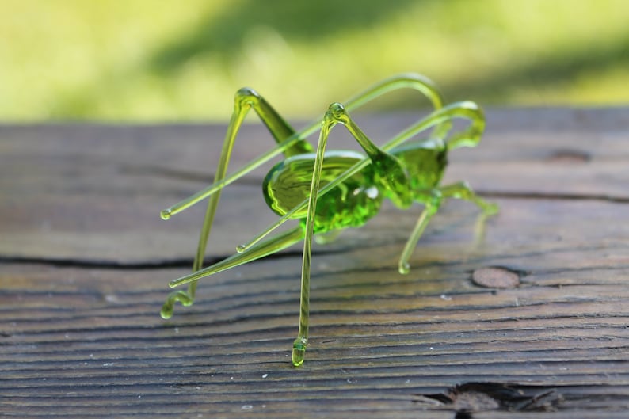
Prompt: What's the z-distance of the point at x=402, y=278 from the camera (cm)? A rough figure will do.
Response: 24 centimeters

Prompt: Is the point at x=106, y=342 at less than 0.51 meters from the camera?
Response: yes

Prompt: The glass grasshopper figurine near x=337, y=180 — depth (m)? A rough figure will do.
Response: 0.23 meters

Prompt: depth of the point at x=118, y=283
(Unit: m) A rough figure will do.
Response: 0.25 meters

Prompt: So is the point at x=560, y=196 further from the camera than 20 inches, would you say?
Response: no

